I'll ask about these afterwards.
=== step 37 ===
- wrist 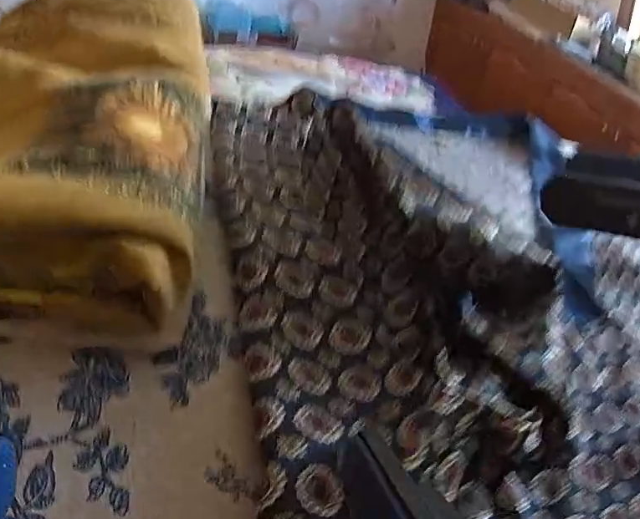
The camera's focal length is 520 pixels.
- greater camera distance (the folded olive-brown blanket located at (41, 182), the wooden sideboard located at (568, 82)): The wooden sideboard.
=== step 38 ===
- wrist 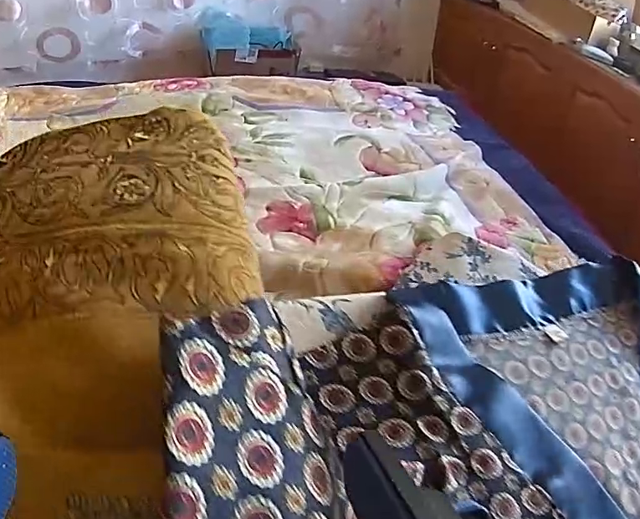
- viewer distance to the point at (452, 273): 627 millimetres.
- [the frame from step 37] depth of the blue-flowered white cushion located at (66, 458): 127 millimetres.
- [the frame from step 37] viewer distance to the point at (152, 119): 185 millimetres.
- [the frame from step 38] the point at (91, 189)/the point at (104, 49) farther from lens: The point at (104, 49).
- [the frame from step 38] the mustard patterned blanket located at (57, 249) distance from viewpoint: 172 millimetres.
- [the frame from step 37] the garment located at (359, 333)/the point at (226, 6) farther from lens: The point at (226, 6).
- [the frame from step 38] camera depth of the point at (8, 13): 1414 millimetres.
